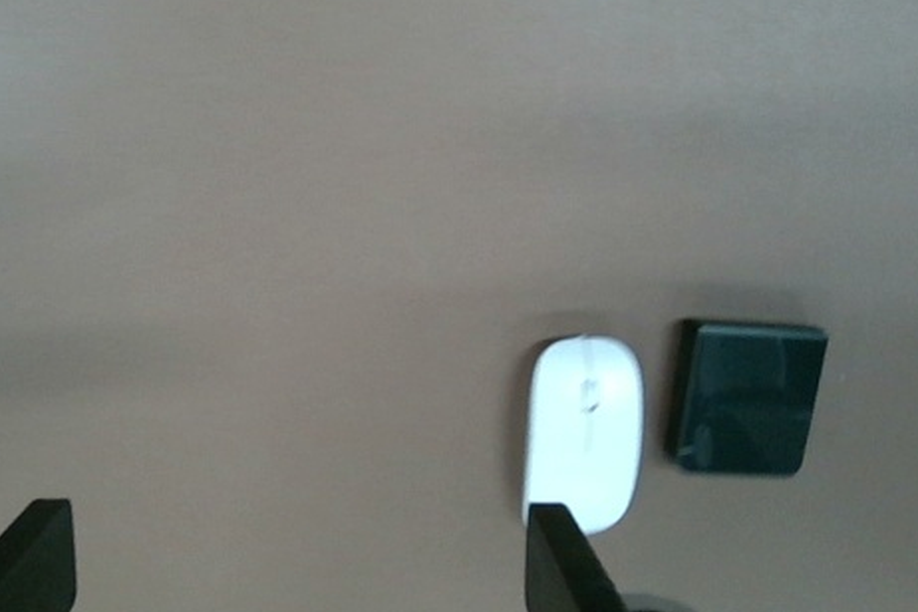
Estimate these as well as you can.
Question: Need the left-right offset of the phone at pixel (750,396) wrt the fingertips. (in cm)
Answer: Right by 22.3 centimetres.

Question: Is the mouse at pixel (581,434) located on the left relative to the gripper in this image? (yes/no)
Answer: No.

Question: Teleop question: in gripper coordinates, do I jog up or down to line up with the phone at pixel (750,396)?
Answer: Down.

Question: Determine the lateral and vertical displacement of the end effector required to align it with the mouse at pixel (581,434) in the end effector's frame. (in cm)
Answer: Right by 12.9 centimetres, down by 5.0 centimetres.

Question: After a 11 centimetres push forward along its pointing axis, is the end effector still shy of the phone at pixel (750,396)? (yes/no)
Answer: Yes.

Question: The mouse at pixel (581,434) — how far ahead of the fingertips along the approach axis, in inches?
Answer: ~8.8 inches.

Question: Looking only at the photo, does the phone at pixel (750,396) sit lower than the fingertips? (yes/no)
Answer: No.

